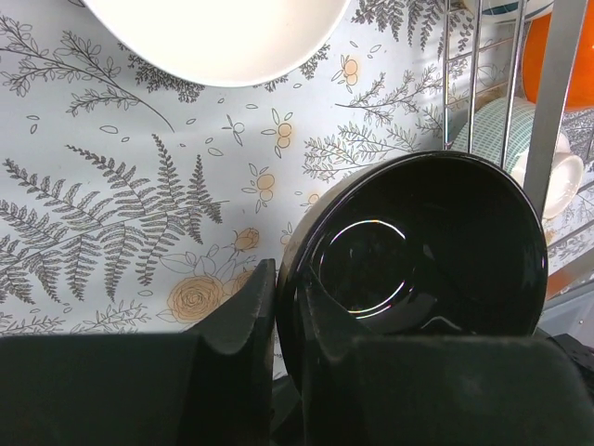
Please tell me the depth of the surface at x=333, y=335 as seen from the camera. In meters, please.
In this image, the depth of the surface at x=333, y=335 is roughly 0.076 m.
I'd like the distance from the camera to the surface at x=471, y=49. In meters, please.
The camera sees the surface at x=471, y=49 at a depth of 0.278 m.
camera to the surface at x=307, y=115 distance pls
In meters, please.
Measured from the camera, the surface at x=307, y=115 is 0.241 m away.
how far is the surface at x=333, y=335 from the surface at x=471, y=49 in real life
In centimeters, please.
The vector from the surface at x=471, y=49 to the surface at x=333, y=335 has a length of 28.9 cm.
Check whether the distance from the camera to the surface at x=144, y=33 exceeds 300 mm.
no
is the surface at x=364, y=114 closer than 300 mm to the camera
yes
